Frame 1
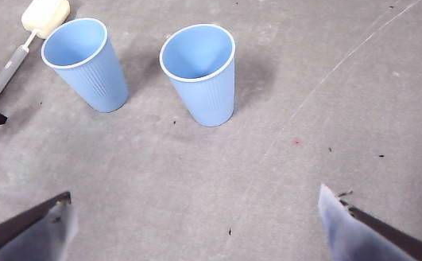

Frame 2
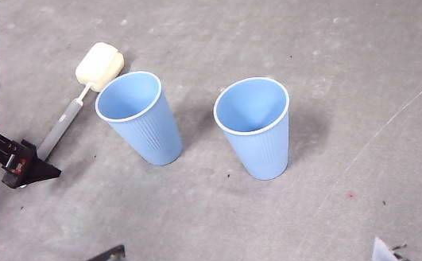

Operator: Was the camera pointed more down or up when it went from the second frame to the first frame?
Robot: down
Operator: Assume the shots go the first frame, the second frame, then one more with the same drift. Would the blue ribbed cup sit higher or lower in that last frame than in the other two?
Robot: lower
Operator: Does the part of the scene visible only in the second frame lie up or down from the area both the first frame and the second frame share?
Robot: up
